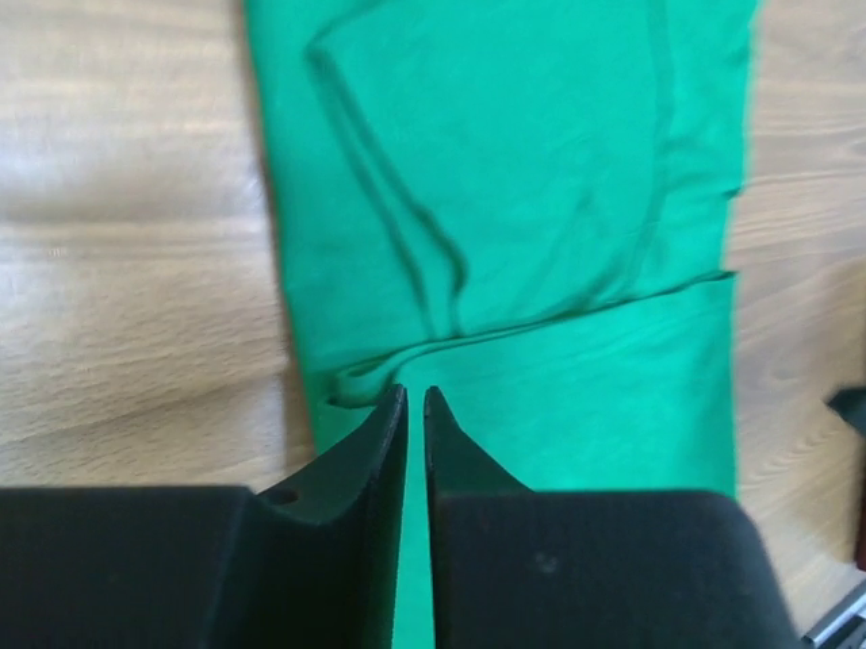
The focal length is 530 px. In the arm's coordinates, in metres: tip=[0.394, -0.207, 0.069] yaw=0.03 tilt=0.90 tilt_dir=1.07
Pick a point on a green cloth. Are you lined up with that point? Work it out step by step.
Green cloth: pixel (506, 176)
Where the gripper would land, going straight down: (357, 373)
Gap right in the image ~ 0.064 m
Gap up in the image ~ 0.070 m
Image right, in the arm's axes = (cos(yaw), sin(yaw)) = (cos(0.03), sin(0.03)) = (1.000, 0.030)
Image up, in the arm's axes = (-sin(yaw), cos(yaw)) = (-0.030, 1.000)
Move = gap right * image right + gap up * image up = 0.064 * (1.000, 0.030) + 0.070 * (-0.030, 1.000) = (0.062, 0.072) m
Target = tip + move = (0.394, -0.207) + (0.062, 0.072) = (0.456, -0.135) m
Distance to move = sqrt(0.062**2 + 0.072**2) = 0.095 m
Lined up (within 0.02 m)? 0.095 >= 0.02, so no
